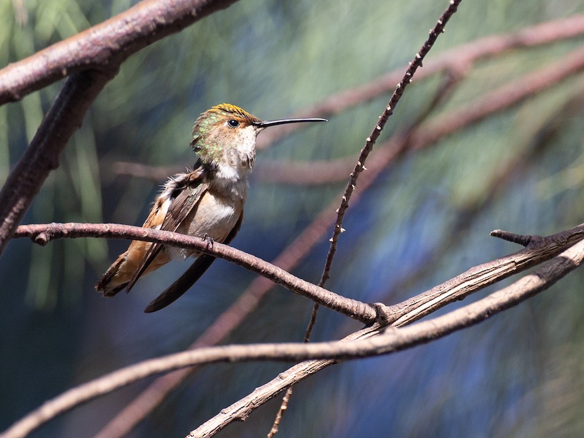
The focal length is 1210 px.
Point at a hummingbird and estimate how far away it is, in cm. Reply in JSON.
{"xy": [196, 202], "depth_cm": 32.3}
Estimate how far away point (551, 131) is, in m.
0.355
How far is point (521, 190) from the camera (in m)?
0.364
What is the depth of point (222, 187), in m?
0.325
